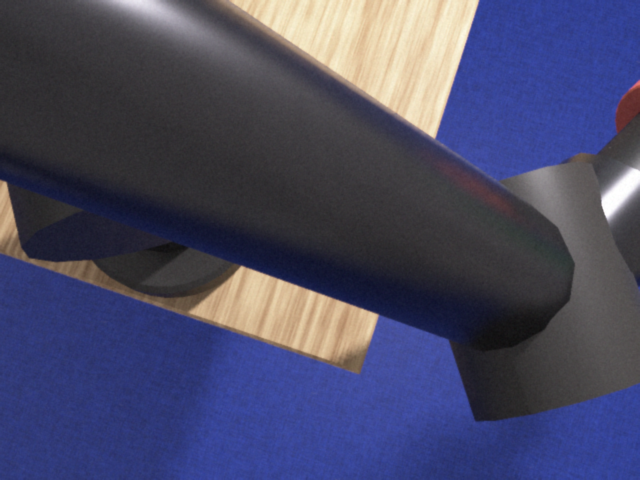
> Work out how far point (0, 118) is from the camera's viewpoint. Reply in plain English.
About 16.2 centimeters from the camera.
> When you look at this picture and think about how far things are from the camera, which would you say is nearer, point (83, 437) or point (166, 293)? Reply in plain English.
Point (166, 293) is the nearer one.
> So how far away from us is point (529, 411) in this picture? Reply in plain English.
Somewhere near 32.4 centimeters.
